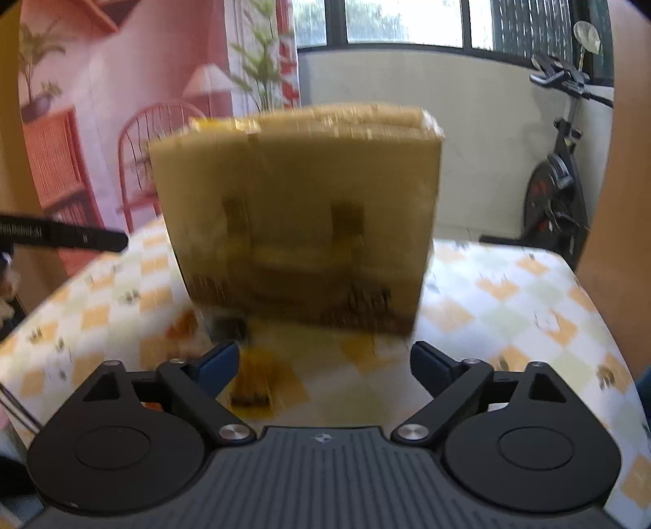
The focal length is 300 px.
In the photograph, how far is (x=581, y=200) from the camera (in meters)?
0.816

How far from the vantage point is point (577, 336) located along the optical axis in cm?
28.0

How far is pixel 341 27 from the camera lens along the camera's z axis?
52.05 inches

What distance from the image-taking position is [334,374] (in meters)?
0.288

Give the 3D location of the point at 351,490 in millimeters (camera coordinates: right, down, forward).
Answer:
(4, 36, 41)

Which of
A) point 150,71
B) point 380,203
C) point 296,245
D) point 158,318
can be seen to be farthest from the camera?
point 150,71

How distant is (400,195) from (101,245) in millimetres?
236

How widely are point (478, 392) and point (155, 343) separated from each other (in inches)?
14.25

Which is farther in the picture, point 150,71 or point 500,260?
point 150,71

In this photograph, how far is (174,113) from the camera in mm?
943

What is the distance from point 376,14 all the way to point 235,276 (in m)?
1.755

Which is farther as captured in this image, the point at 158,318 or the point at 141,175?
the point at 141,175

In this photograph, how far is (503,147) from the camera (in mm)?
1306

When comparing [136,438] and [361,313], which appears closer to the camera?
[136,438]

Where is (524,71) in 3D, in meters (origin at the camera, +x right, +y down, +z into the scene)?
(1.027, -1.021, 1.044)

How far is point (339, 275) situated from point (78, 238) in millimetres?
225

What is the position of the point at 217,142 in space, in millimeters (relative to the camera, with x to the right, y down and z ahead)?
(-98, -117, 248)

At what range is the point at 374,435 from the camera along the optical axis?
55 millimetres

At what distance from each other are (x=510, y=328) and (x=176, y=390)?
1.185 ft

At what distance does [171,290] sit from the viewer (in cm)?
41.8

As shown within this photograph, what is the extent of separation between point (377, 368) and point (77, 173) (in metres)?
1.099

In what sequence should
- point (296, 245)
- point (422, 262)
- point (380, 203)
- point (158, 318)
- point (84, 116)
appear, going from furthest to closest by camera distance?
point (84, 116) > point (158, 318) > point (296, 245) > point (422, 262) > point (380, 203)

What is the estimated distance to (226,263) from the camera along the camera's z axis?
0.322 m
